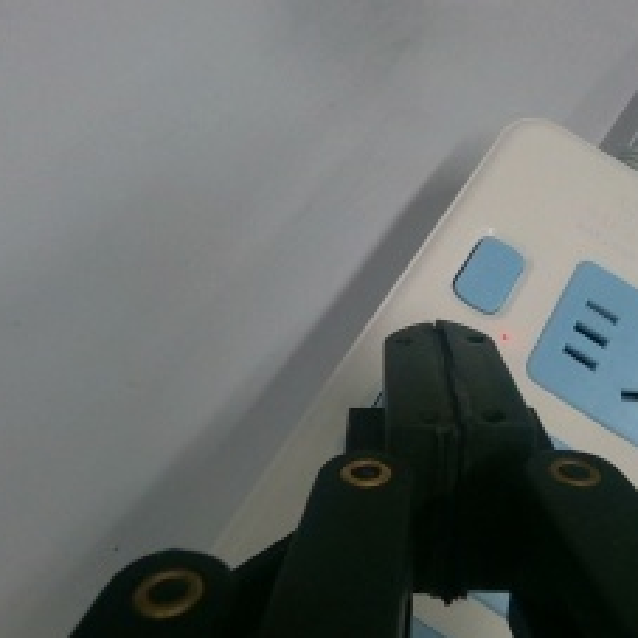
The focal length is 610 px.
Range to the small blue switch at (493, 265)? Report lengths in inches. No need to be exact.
~5 in
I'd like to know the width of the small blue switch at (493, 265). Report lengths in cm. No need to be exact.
~1 cm
